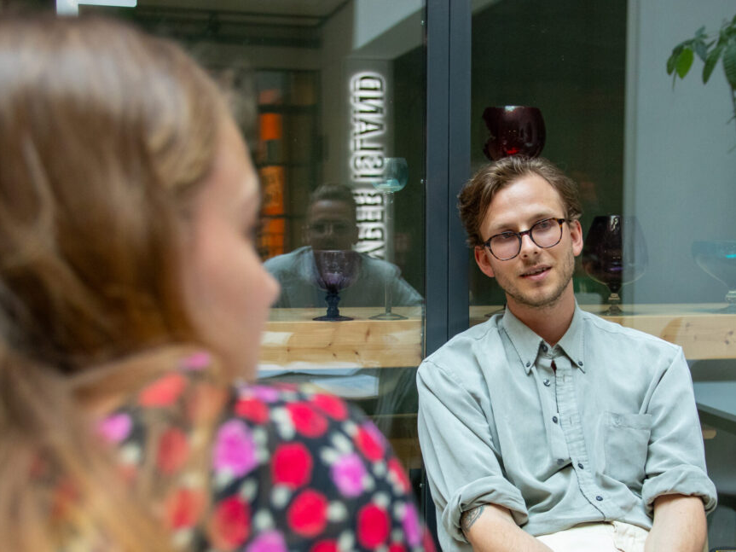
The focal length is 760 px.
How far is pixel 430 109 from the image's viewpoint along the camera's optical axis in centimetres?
203

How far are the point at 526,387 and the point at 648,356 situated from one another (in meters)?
0.29

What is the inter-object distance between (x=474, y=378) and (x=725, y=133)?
4.21 feet

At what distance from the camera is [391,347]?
82.3 inches

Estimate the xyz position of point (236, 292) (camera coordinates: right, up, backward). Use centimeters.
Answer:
(-10, -1, -56)

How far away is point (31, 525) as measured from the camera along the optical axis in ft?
1.34

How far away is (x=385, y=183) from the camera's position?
81.4 inches

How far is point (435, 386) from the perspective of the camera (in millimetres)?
1682

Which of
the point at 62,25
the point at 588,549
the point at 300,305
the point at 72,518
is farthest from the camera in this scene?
the point at 300,305

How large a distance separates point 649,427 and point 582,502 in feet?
0.73

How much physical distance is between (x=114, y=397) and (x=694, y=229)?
220 cm

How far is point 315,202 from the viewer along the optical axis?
6.74 feet

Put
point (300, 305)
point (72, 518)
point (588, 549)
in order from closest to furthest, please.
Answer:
1. point (72, 518)
2. point (588, 549)
3. point (300, 305)

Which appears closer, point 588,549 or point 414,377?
point 588,549

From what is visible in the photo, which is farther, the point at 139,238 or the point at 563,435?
the point at 563,435

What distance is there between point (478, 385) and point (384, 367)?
471mm

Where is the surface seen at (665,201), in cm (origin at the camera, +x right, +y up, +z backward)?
(90, 22, -231)

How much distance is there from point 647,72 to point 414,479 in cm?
138

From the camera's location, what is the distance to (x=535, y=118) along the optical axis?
81.9 inches

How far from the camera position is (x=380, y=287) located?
6.91 ft

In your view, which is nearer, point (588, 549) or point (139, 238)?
point (139, 238)

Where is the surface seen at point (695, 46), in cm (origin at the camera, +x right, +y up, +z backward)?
(99, 69, -232)

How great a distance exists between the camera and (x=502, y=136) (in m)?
2.04
